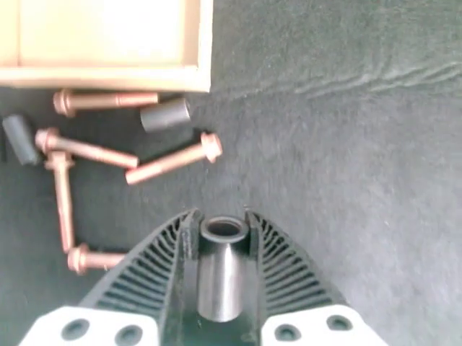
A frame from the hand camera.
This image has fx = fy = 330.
Estimate the loose dark sleeve seen at column 164, row 114's real width, not how big it looks in the image. (Unit: inches)
Answer:
0.7
Between the metal sleeve seen at column 218, row 270 and the loose dark sleeve seen at column 164, row 114, what's the distance in inches?
Answer:
5.9
How far is the loose dark sleeve seen at column 164, row 114 from where the picture was taken in inches?
Answer:
9.5
